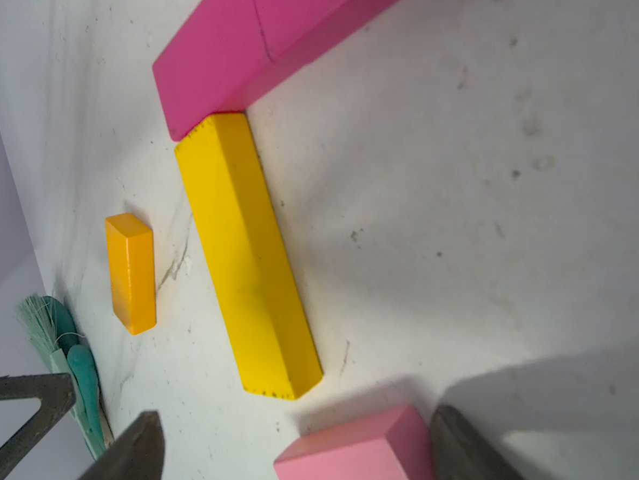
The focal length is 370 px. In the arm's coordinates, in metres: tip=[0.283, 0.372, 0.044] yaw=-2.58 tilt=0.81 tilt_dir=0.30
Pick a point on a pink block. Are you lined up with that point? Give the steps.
Pink block: at (357, 475)
Spot straight below the gripper: (363, 374)
Error right in the image ≈ 0.010 m
Error up in the image ≈ -0.018 m
Image right, in the arm's axes = (cos(yaw), sin(yaw)) = (cos(-2.58), sin(-2.58)) = (-0.846, -0.533)
Image up, in the arm's axes = (-sin(yaw), cos(yaw)) = (0.533, -0.846)
Move = error right · image right + error up · image up = 0.010 · (-0.846, -0.533) + (-0.018) · (0.533, -0.846) = (-0.018, 0.010) m
New position = tip + move = (0.283, 0.372) + (-0.018, 0.010) = (0.265, 0.382) m
Distance to move = √((-0.018)² + 0.010²) = 0.021 m
Lined up (within 0.02 m)? 0.021 ≥ 0.02, so no
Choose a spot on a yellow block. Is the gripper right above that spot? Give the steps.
Yellow block: at (263, 315)
Spot straight below the gripper: (363, 374)
Error right in the image ≈ -0.030 m
Error up in the image ≈ 0.013 m
Image right, in the arm's axes = (cos(yaw), sin(yaw)) = (cos(-2.58), sin(-2.58)) = (-0.846, -0.533)
Image up, in the arm's axes = (-sin(yaw), cos(yaw)) = (0.533, -0.846)
Move = error right · image right + error up · image up = -0.030 · (-0.846, -0.533) + 0.013 · (0.533, -0.846) = (0.032, 0.005) m
New position = tip + move = (0.283, 0.372) + (0.032, 0.005) = (0.315, 0.377) m
Distance to move = √(0.032² + 0.005²) = 0.032 m
Lined up (within 0.02 m)? 0.032 ≥ 0.02, so no
